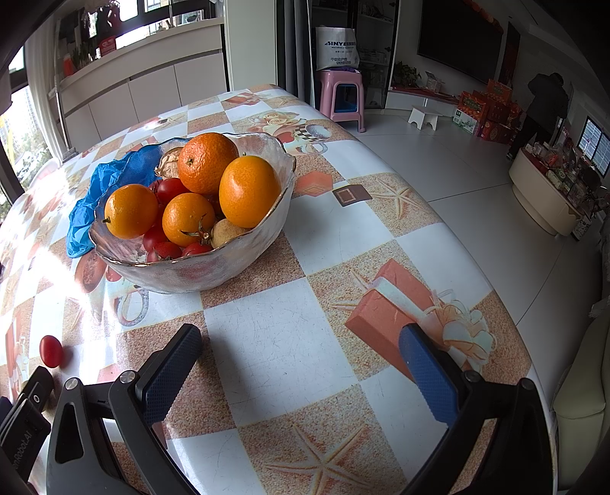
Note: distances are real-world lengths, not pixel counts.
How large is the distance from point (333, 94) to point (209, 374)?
1.589m

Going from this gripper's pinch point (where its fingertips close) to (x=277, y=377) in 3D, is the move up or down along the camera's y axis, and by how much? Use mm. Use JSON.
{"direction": "down", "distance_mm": 20}

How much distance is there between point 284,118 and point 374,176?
159 mm

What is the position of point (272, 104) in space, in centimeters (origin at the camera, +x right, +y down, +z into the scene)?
(-4.2, -24.0, 30.2)

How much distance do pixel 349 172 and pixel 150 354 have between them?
0.197 meters

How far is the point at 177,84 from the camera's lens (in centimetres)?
92.6

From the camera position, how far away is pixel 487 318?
0.109 metres

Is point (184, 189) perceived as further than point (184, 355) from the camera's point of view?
Yes

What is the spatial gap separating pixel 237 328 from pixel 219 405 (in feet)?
0.139

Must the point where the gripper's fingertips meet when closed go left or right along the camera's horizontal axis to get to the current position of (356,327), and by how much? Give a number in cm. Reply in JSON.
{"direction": "right", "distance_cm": 2.9}

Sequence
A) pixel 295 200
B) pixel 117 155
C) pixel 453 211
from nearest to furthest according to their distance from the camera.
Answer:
pixel 295 200, pixel 117 155, pixel 453 211

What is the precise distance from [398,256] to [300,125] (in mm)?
200

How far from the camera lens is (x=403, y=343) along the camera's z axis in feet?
0.334

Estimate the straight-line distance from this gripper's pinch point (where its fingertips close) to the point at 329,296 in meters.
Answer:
0.023

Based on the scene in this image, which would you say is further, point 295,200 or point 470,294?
point 295,200

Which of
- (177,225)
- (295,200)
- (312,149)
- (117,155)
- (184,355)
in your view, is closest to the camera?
(184,355)

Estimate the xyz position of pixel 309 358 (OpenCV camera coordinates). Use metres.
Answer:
(0.005, 0.048, 0.107)

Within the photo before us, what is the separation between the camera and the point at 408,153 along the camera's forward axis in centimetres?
137.8

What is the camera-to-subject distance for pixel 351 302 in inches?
4.88

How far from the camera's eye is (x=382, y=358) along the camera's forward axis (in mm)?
105

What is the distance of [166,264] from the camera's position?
8.2 centimetres

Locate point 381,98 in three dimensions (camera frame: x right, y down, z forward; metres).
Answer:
(0.750, -1.478, 1.680)

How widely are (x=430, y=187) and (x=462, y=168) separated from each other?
584mm

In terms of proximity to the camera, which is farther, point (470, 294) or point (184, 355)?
point (470, 294)

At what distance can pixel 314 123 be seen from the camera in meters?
0.249

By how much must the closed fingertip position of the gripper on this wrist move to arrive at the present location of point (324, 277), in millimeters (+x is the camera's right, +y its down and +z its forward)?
(13, -27, 5)

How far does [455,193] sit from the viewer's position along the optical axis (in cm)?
114.0
